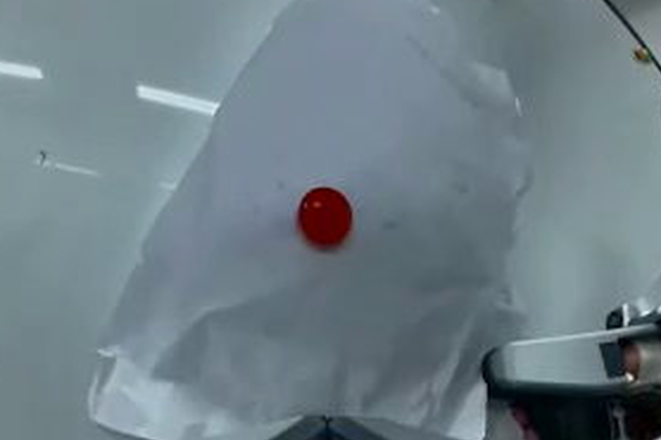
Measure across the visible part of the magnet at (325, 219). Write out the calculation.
Physical span ≈ 3.1 cm
Opposite edges: (325, 189), (325, 248)
Span in the image = 248 - 189 = 59 px
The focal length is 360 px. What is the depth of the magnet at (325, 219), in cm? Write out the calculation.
Distance from the camera = focal length × physical span / span in the image = 360 × 3.1 / 59 = 18.9 cm
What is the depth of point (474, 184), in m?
0.237
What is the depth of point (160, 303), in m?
0.148
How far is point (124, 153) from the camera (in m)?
0.152
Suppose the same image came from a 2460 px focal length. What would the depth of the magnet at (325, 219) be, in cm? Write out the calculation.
Distance from the camera = focal length × physical span / span in the image = 2460 × 3.1 / 59 = 129.3 cm
